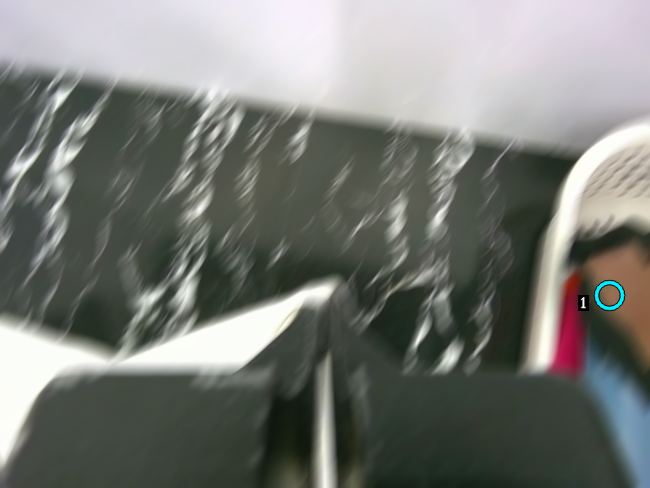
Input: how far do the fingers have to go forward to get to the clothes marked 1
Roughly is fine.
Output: 2 cm
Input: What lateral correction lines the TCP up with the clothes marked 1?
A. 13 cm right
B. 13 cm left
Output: A
